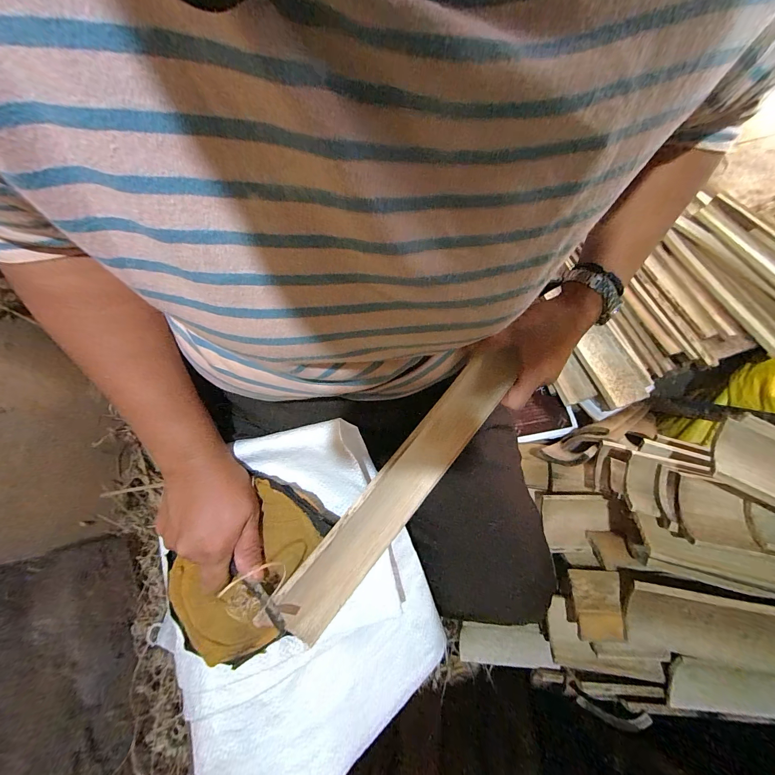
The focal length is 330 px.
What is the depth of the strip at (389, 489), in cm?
31.9
